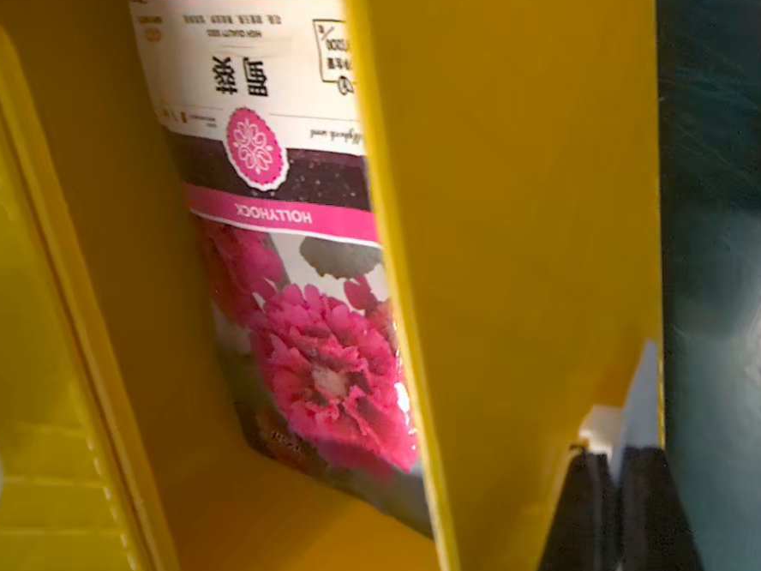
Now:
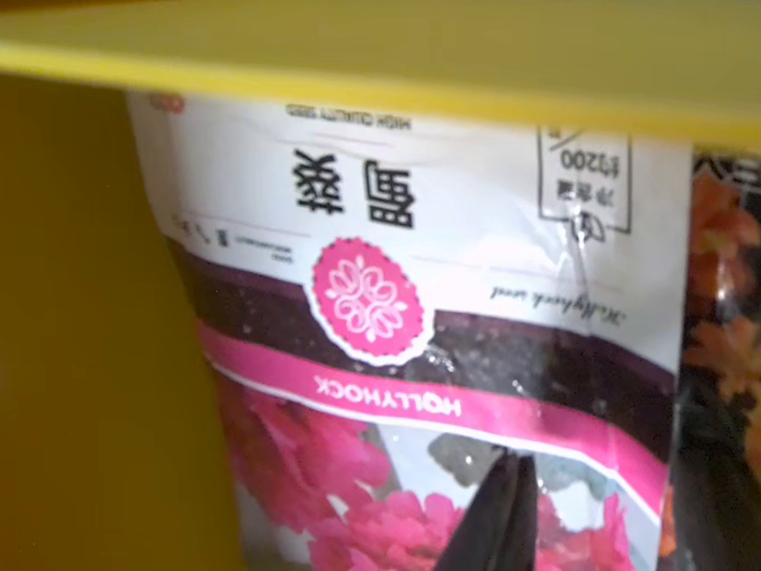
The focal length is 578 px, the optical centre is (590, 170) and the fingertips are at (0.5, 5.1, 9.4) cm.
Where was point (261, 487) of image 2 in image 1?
[222, 298]
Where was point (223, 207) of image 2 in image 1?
[182, 98]
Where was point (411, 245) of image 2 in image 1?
[269, 107]
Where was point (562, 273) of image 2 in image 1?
[340, 116]
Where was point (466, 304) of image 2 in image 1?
[300, 143]
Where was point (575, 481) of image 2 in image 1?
[376, 263]
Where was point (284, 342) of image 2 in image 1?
[218, 183]
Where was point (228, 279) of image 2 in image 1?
[189, 143]
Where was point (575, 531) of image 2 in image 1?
[381, 301]
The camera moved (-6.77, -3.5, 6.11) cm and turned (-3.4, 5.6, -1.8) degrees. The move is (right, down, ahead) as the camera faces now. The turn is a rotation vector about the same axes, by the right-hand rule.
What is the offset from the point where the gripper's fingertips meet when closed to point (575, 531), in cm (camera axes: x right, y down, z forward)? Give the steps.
Match in image 1: (381, 301)
Lens distortion: small
With the camera's turn undone = (381, 301) rotated by (3.4, -5.6, 1.8) degrees = (314, 262)
Shift in y = 262 - 531 = -269 px
Pixels from centre = 262 - 170 = 92 px
Depth = (focal length · move down - pixels from centre · move ahead) / shift = (578 · (-3.5) - 92 · 6.11) / (-269) = (-2023 - 562.12) / (-269) = -2585.12 / (-269) = 9.6 cm
Right of the camera ≈ -0.3 cm
Down from the camera ≈ 5.6 cm
From the fingertips = (right, down, depth) - fingertips = (-0.3, 5.6, 9.6) - (0.5, 5.1, 9.4) = (-0.8, 0.5, 0.2) cm
Between the fingers? yes
